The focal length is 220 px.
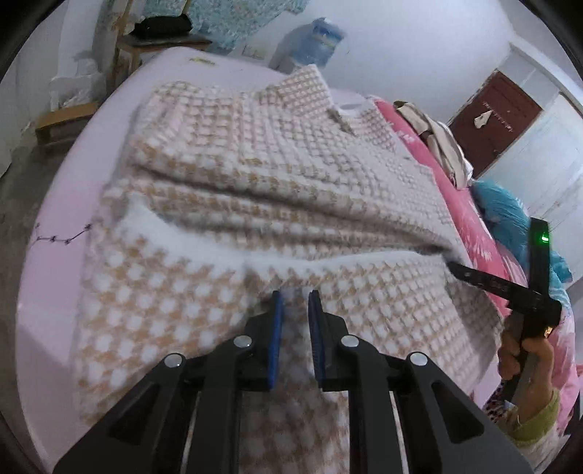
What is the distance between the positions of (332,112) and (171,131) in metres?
0.27

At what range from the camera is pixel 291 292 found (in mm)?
123

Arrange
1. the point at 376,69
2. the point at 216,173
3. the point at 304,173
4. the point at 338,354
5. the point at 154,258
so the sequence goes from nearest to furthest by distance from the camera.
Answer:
the point at 338,354 < the point at 154,258 < the point at 216,173 < the point at 304,173 < the point at 376,69

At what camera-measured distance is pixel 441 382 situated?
0.05 m

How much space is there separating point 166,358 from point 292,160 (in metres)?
0.16

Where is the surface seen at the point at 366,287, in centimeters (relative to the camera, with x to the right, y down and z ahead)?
(5.0, 2.8, 14.3)

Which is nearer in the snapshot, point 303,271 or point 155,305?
point 155,305

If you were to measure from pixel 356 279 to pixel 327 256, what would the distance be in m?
0.03

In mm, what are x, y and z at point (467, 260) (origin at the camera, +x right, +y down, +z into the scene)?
(284, 24, 279)

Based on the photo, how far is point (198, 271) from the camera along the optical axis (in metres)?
0.11

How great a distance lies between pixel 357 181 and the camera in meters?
0.20

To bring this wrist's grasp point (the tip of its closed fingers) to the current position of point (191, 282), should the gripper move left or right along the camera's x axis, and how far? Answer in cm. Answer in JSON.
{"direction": "left", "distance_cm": 5.0}

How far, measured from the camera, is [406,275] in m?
0.17

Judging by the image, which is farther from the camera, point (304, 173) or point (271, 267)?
point (304, 173)

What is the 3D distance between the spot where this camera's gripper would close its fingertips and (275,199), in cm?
6.7

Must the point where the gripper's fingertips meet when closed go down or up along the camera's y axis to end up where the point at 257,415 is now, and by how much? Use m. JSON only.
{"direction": "down", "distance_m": 0.045}

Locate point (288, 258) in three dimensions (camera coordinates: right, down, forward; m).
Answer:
(-0.002, 0.008, 0.140)

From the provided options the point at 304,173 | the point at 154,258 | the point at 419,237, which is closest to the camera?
the point at 154,258

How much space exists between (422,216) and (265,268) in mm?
200

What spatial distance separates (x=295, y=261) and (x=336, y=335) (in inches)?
2.36

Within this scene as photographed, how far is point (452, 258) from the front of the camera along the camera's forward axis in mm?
255

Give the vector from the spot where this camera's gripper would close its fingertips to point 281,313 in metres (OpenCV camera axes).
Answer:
(-0.004, -0.003, -0.029)

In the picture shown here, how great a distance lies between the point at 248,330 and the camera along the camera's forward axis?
3.42 inches

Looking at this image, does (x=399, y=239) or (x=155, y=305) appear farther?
(x=399, y=239)

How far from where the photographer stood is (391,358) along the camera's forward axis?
0.237ft

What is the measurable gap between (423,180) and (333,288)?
12.01 inches

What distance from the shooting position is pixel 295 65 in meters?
1.12
